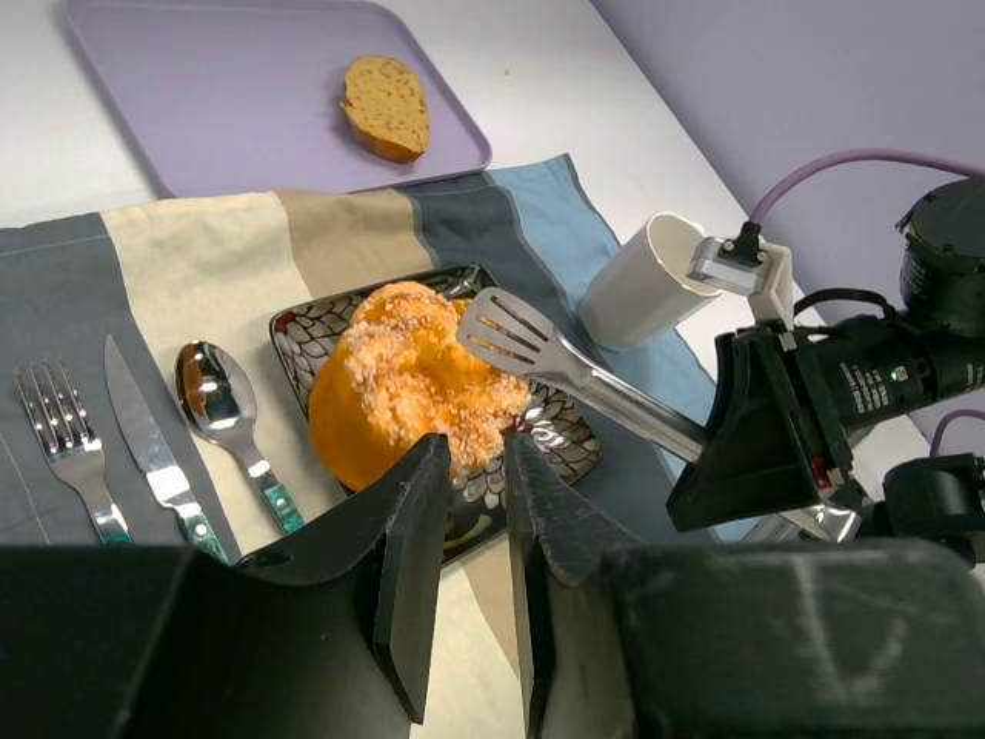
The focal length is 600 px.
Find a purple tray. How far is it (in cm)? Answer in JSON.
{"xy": [223, 88], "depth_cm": 47.2}
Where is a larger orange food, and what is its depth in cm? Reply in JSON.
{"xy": [397, 381], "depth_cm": 31.1}
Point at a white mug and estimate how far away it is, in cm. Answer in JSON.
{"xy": [641, 293], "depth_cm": 47.9}
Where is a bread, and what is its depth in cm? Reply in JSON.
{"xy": [385, 103], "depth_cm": 51.9}
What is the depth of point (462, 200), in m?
0.53
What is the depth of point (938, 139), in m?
0.65
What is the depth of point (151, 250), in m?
0.37
